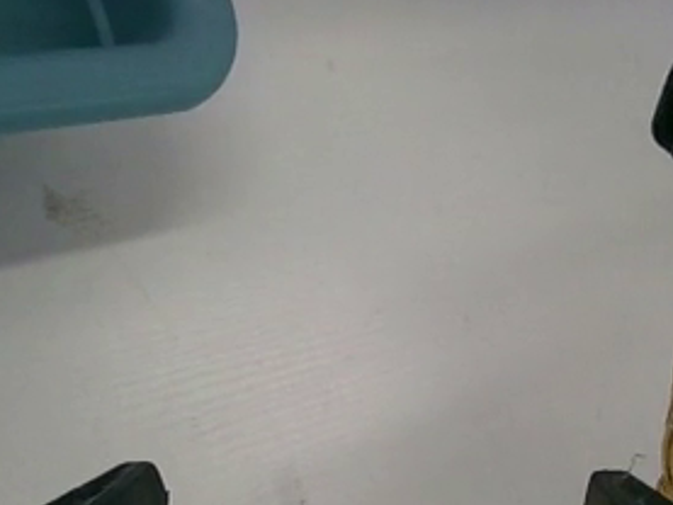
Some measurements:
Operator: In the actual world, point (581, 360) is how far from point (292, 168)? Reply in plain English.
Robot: Close to 0.177 meters.
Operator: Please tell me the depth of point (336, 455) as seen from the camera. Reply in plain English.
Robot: Maybe 0.382 meters.
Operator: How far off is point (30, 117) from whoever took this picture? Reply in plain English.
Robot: Looks like 0.263 meters.
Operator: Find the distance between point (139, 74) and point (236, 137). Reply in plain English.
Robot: That's roughly 0.121 meters.
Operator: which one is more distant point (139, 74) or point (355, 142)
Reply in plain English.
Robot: Point (355, 142) sits farther back.
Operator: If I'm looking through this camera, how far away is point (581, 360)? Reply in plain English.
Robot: 0.469 meters.
